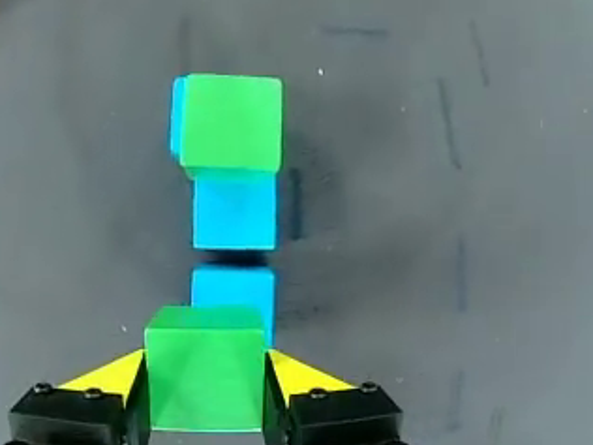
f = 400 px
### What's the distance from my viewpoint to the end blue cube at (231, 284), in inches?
5.5

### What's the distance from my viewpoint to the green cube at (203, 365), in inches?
3.6

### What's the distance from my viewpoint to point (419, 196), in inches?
7.3

